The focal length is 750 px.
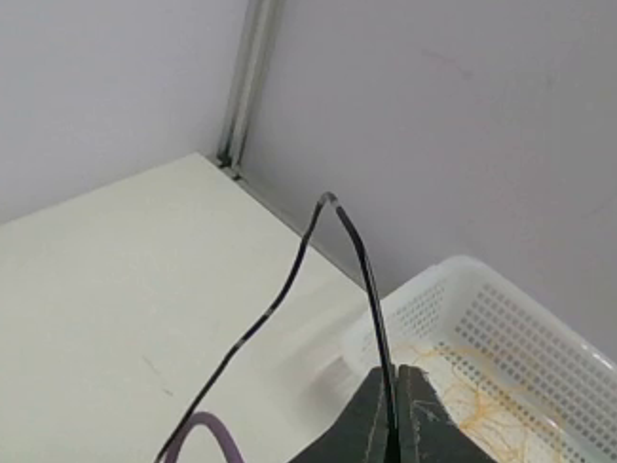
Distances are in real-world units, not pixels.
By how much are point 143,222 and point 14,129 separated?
18.7 centimetres

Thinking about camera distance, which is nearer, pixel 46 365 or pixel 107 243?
pixel 46 365

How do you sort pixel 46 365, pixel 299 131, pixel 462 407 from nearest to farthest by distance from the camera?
pixel 46 365
pixel 462 407
pixel 299 131

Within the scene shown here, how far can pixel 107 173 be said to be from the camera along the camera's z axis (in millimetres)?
973

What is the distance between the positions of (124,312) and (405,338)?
0.32 m

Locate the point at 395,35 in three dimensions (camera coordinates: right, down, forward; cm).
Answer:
(10.2, -22.5, 87.1)

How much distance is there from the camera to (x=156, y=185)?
39.64 inches

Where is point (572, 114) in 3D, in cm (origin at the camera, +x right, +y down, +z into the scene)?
(27.4, -12.2, 75.9)

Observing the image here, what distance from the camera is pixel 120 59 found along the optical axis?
0.87 meters

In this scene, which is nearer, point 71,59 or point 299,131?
point 71,59

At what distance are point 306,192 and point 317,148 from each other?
7.4cm

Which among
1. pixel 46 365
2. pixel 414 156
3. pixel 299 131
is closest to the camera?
pixel 46 365

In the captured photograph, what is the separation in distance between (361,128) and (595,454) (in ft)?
1.61

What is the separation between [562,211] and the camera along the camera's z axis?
805 millimetres

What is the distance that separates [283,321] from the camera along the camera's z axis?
0.88 meters

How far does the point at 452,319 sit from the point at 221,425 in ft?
1.07

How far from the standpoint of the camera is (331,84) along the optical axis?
0.96 m

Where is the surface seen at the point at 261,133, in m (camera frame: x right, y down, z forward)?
(-0.064, -0.136, 1.081)

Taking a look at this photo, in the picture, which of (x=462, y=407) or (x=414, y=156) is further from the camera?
(x=414, y=156)

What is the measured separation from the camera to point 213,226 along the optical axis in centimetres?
97.5

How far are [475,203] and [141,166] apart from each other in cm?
43.7

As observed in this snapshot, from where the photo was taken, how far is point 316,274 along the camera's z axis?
0.96m

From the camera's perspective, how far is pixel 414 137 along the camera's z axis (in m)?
0.91
